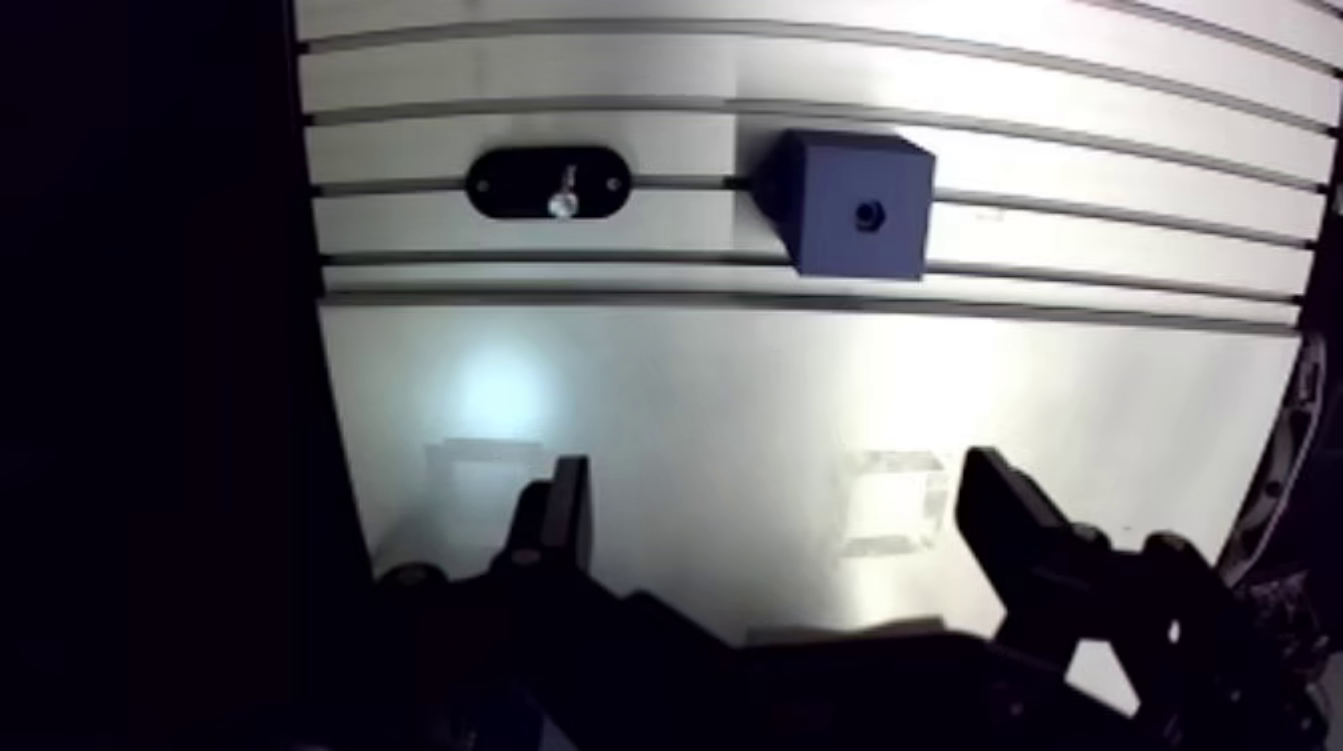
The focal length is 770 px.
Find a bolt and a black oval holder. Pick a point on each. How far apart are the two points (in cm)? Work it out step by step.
Bolt: pixel (566, 194), depth ≈ 42.7 cm
Black oval holder: pixel (510, 186), depth ≈ 46.0 cm
Offset in the image plane ≈ 4.1 cm
Depth offset = 46.0 − 42.7 = 3.3 cm
Distance = √(offset in the image plane² + depth offset²) = √(4.1² + 3.3²) = 5.3 cm
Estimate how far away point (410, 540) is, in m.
0.594
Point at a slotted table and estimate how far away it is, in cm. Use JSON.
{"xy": [800, 382], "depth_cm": 51.6}
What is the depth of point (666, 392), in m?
0.523
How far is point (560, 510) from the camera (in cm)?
13.9
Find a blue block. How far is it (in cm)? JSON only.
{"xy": [858, 206], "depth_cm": 41.0}
